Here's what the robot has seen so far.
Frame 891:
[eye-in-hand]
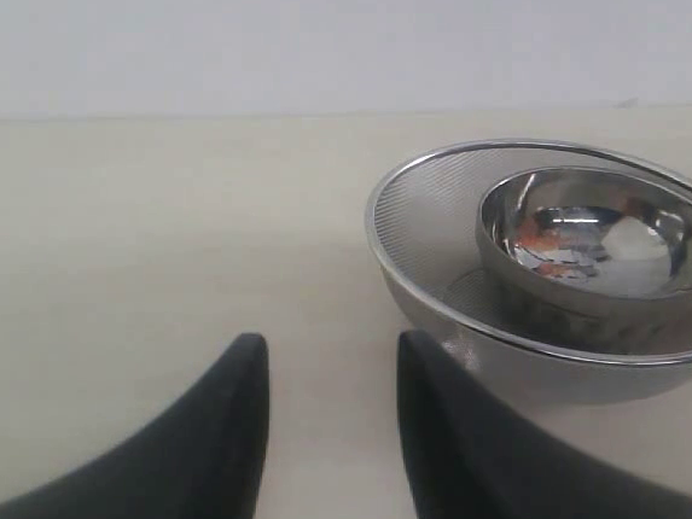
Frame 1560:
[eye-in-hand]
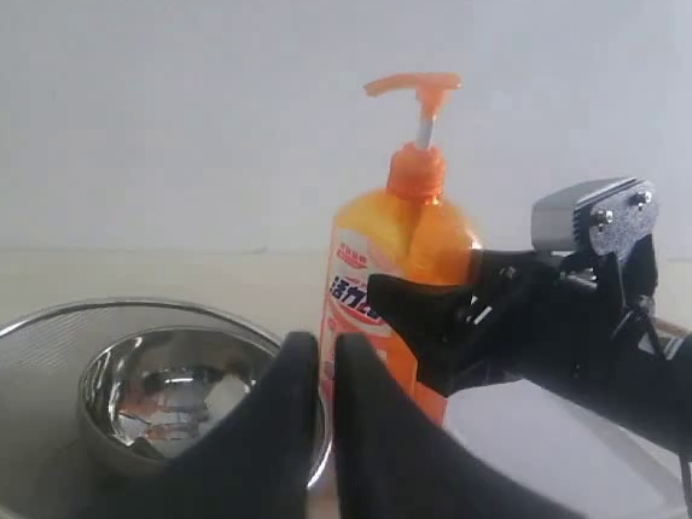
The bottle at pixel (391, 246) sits thirteen inches from the camera.
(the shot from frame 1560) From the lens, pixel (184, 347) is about fifteen inches away.
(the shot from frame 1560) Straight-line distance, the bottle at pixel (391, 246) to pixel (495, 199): twenty inches.
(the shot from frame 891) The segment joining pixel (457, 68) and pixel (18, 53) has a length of seventeen inches.
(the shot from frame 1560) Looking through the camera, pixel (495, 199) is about thirty-two inches away.
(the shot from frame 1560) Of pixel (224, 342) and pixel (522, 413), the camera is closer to pixel (224, 342).
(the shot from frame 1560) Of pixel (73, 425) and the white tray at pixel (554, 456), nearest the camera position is pixel (73, 425).
